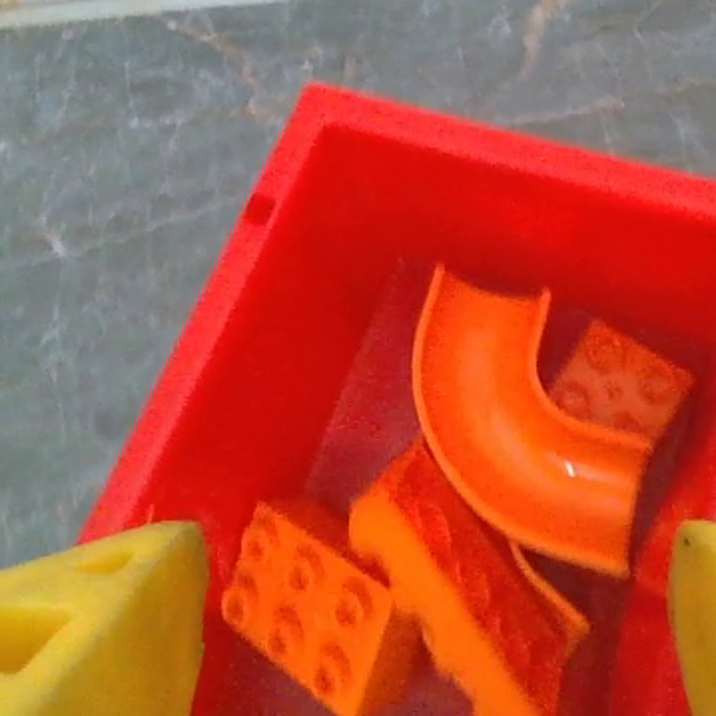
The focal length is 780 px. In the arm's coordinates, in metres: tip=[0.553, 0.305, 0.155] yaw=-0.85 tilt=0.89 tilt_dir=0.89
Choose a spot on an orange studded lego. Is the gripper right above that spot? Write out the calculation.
Orange studded lego: at (298, 597)
Where the gripper would land: (522, 587)
Error right in the image ≈ -0.049 m
Error up in the image ≈ -0.002 m
Image right, in the arm's axes = (cos(yaw), sin(yaw)) = (cos(-0.85), sin(-0.85)) = (0.660, -0.751)
Image up, in the arm's axes = (-sin(yaw), cos(yaw)) = (0.751, 0.660)
Move = error right × image right + error up × image up = -0.049 × (0.660, -0.751) + (-0.002) × (0.751, 0.660) = (-0.034, 0.035) m
Target = tip + move = (0.553, 0.305) + (-0.034, 0.035) = (0.519, 0.340) m
Length of the move = √((-0.034)² + 0.035²) = 0.049 m
Lined up (within 0.02 m)? 0.049 ≥ 0.02, so no
